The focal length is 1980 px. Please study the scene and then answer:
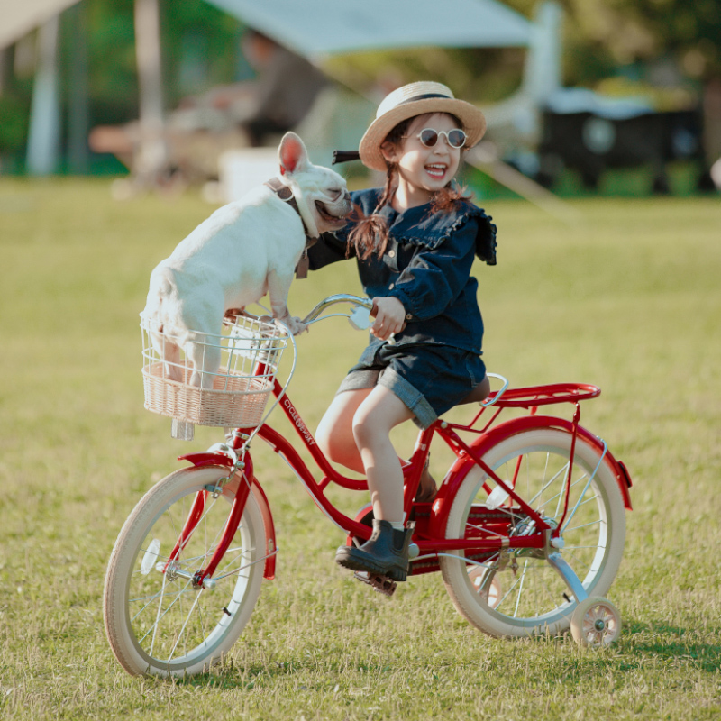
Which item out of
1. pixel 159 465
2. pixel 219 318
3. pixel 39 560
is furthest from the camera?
pixel 159 465

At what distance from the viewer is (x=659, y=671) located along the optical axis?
6.51 metres

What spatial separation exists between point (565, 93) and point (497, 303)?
26172 mm

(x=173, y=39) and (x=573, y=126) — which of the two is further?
(x=173, y=39)

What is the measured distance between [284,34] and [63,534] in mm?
24057

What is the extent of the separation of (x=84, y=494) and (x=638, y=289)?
45.0ft

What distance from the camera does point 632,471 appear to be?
10.8m

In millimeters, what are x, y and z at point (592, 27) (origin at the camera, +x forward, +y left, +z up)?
(70125, -8224, 11800)

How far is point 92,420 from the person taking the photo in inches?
519

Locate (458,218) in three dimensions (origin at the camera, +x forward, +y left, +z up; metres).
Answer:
(6.34, -0.31, 0.45)

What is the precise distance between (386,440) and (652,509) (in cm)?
362

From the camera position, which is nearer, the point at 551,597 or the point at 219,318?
the point at 219,318

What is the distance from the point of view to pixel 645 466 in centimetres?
1098

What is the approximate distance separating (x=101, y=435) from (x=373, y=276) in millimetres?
6052

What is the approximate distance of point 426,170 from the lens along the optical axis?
6535 mm

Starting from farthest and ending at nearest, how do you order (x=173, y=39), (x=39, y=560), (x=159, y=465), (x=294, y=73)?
(x=173, y=39)
(x=294, y=73)
(x=159, y=465)
(x=39, y=560)

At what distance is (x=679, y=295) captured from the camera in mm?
22297

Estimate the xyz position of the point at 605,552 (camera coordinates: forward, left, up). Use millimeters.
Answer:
(7234, -894, -703)

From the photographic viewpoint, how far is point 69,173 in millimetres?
50656

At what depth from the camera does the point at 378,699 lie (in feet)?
20.2

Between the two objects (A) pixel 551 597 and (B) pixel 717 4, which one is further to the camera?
(B) pixel 717 4

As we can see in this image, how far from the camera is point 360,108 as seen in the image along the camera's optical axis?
38812mm

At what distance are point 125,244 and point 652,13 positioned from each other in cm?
4127
